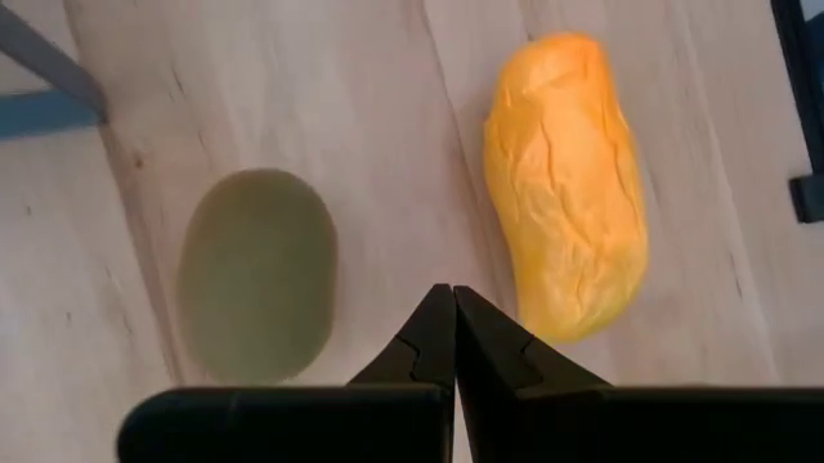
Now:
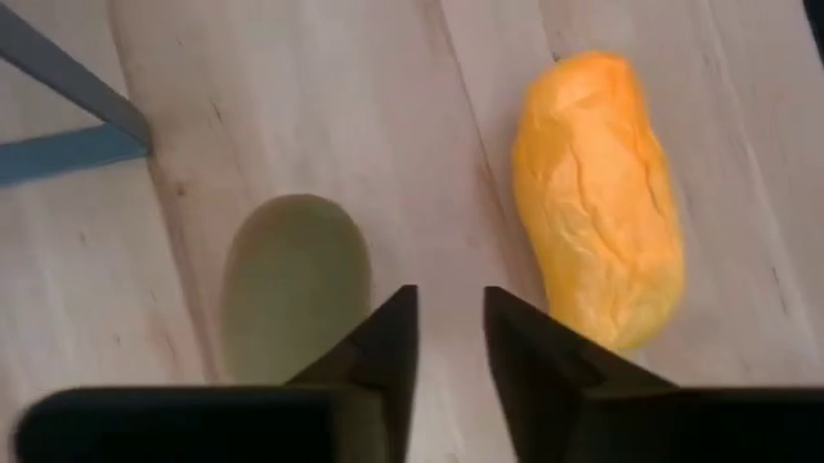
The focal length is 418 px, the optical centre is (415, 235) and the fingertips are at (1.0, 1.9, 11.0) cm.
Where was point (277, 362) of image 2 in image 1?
[241, 340]
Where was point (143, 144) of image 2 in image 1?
[96, 112]
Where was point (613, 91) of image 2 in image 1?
[584, 72]
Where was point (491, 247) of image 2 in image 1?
[461, 227]
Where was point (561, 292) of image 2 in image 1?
[528, 271]
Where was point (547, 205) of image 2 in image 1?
[517, 184]
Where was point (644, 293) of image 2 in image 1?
[608, 275]
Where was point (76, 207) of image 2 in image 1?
[21, 177]
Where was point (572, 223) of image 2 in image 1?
[540, 203]
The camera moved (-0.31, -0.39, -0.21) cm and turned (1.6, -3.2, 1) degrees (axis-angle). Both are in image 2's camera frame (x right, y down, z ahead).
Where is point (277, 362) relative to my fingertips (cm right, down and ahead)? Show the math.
In image 1: (241, 340)
Lens distortion: small
Corrected for the turn = (241, 340) rotated by (-1.6, 3.2, -1) degrees = (269, 353)
Disparity in y = 353 - 362 = -9 px, too small to triangulate
Estimated depth: about 12.6 cm
Right of the camera = (x - centre x) * depth / focal length = (277 - 415) * 12.6 / 418 = -4.2 cm
Down from the camera = (y - centre y) * depth / focal length = (362 - 235) * 12.6 / 418 = 3.8 cm
From the fingertips = (right, down, depth) - fingertips = (-4.2, 3.8, 12.6) - (1.0, 1.9, 11.0) = (-5.2, 1.9, 1.6) cm
Would the fingertips close on that exact spot? no
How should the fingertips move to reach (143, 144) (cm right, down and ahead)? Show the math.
In image 1: (96, 112)
Lens distortion: small, but the point shifts too little to triangulate reliably
Estimated depth: about 15.8 cm
Right of the camera = (x - centre x) * depth / focal length = (143 - 415) * 15.8 / 418 = -10.3 cm
Down from the camera = (y - centre y) * depth / focal length = (144 - 235) * 15.8 / 418 = -3.4 cm
From the fingertips = (right, down, depth) - fingertips = (-10.3, -3.4, 15.8) - (1.0, 1.9, 11.0) = (-11.3, -5.3, 4.8) cm
Would the fingertips close on that exact spot? no
